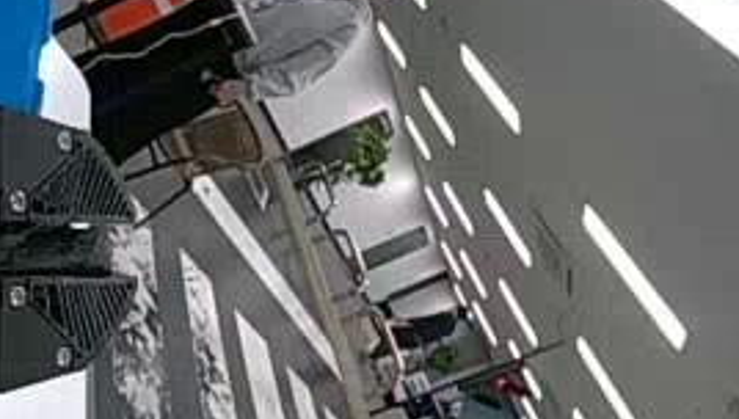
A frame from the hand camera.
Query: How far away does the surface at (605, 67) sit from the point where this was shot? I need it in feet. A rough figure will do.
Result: 13
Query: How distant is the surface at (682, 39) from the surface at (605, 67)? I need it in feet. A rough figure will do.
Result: 3
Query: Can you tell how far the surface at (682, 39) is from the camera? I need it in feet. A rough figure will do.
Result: 10
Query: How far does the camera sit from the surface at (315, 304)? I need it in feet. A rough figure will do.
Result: 24
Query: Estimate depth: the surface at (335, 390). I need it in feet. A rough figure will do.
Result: 21
